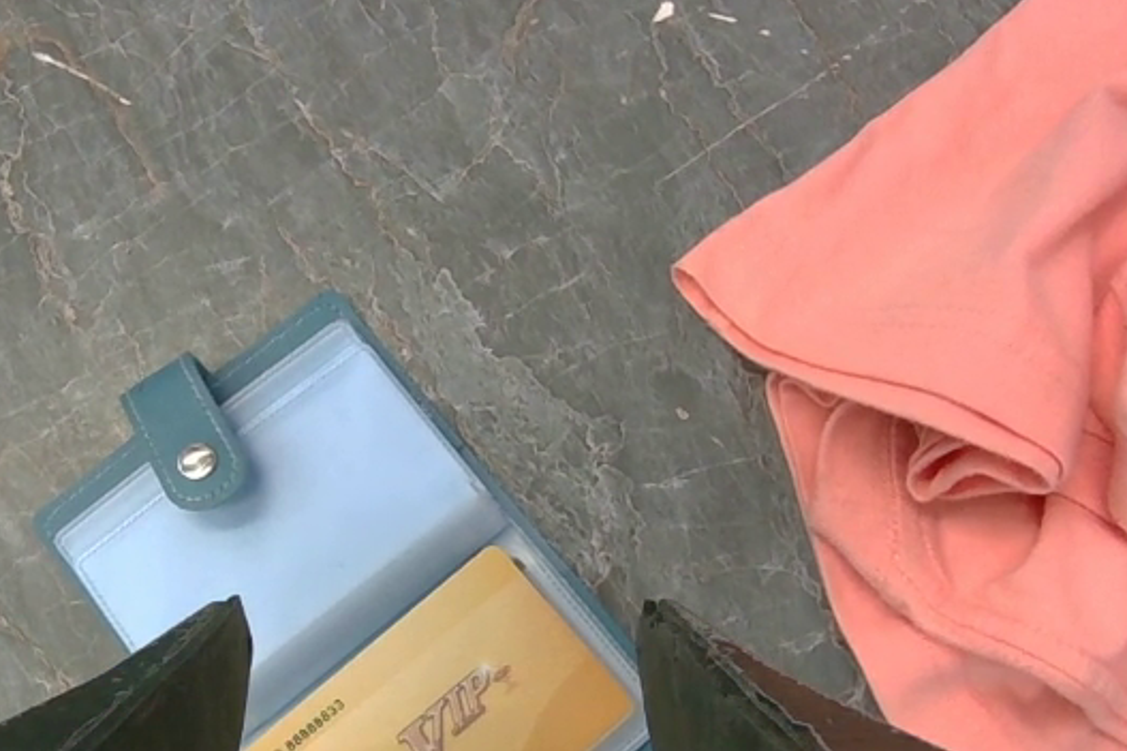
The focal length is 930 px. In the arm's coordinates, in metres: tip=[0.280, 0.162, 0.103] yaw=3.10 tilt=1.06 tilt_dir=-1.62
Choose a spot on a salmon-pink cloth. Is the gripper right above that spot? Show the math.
Salmon-pink cloth: at (1038, 298)
Going straight down, the gripper lands at: (437, 637)
Offset right in the picture ≈ 0.139 m
Offset up in the picture ≈ 0.078 m
Picture right, in the arm's axes = (cos(yaw), sin(yaw)) = (cos(3.10), sin(3.10)) = (-0.999, 0.042)
Picture up, in the arm's axes = (-sin(yaw), cos(yaw)) = (-0.042, -0.999)
Move = offset right · picture right + offset up · picture up = 0.139 · (-0.999, 0.042) + 0.078 · (-0.042, -0.999) = (-0.142, -0.072) m
Goal = tip + move = (0.280, 0.162) + (-0.142, -0.072) = (0.138, 0.090) m
Length of the move = √((-0.142)² + (-0.072)²) = 0.159 m
Lined up (within 0.02 m)? 0.159 ≥ 0.02, so no
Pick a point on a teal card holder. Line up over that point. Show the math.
Teal card holder: at (294, 495)
Going straight down, the gripper lands at: (437, 637)
Offset right in the picture ≈ -0.038 m
Offset up in the picture ≈ 0.036 m
Picture right, in the arm's axes = (cos(yaw), sin(yaw)) = (cos(3.10), sin(3.10)) = (-0.999, 0.042)
Picture up, in the arm's axes = (-sin(yaw), cos(yaw)) = (-0.042, -0.999)
Move = offset right · picture right + offset up · picture up = -0.038 · (-0.999, 0.042) + 0.036 · (-0.042, -0.999) = (0.036, -0.038) m
Goal = tip + move = (0.280, 0.162) + (0.036, -0.038) = (0.316, 0.124) m
Length of the move = √(0.036² + (-0.038)²) = 0.052 m
Lined up to begin with (within 0.02 m)? 0.052 ≥ 0.02, so no
